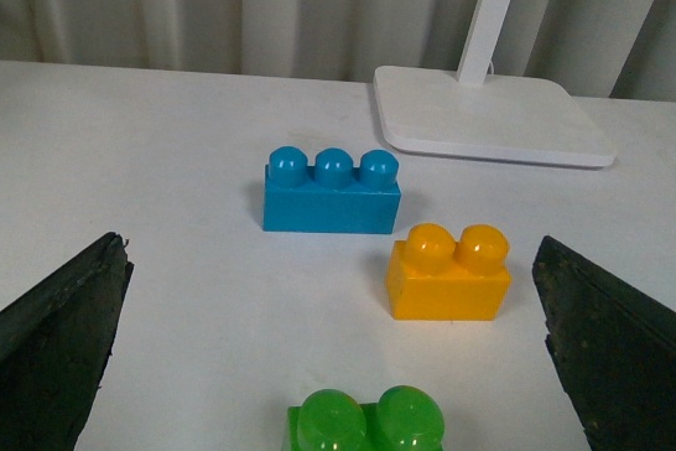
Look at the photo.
Prompt: Which direction, left or right in the image, do you nudge the green block at (x=331, y=423) to move it farther from the yellow block at (x=443, y=278)?
Response: Left

Prompt: In a left-right flipped copy of this image, is the gripper to the right or left of the yellow block at (x=443, y=278)?
Response: Right

Prompt: With y measured downward from the top of the image, whose center has the higher y number, the green block at (x=331, y=423) or the yellow block at (x=443, y=278)?
Response: The green block

